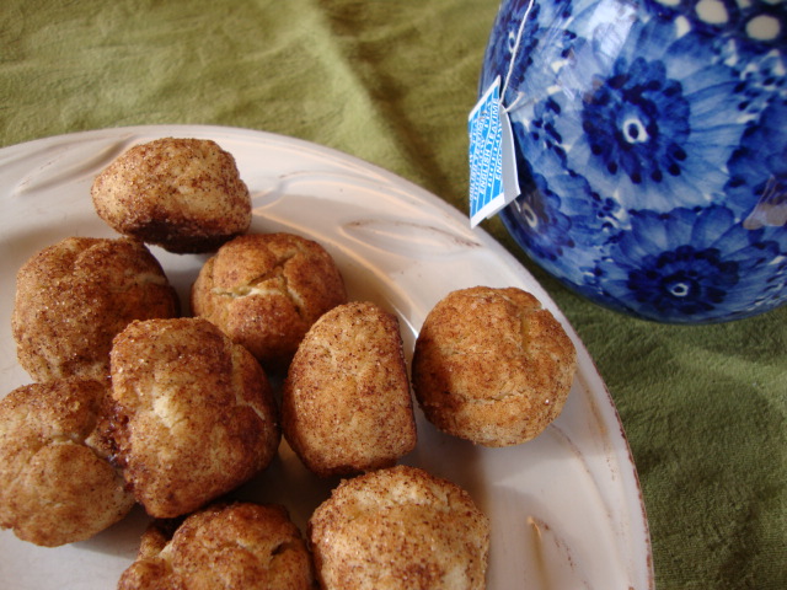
Q: camera to the round cookie ball at pixel x=187, y=414 distance pls
In meters, please. Just the number.
A: 0.206
Q: Measured from the camera, is pixel x=193, y=405 farther than pixel x=144, y=287? Write 1 for yes and 0 for no.
A: 0
Q: Estimate the distance between the camera and the paper tea tag at pixel x=491, y=156. In meters, please. Just the number.
A: 0.239
Q: distance from the round cookie ball at pixel x=187, y=414 to pixel x=144, y=287? In meters, please. Just the number.
A: 0.047
Q: How far would I have to move to get from the paper tea tag at pixel x=491, y=156 to pixel x=193, y=405 in a straight line? In meters, please. Just the number.
A: 0.092
Q: How far into the scene is pixel x=599, y=435, counting from the camera? In meters, please. Just the number.
A: 0.234
Q: I need the actual distance from pixel x=599, y=435 to pixel x=566, y=66, not the on-screen one. In meters, please. Just the number.
A: 0.086
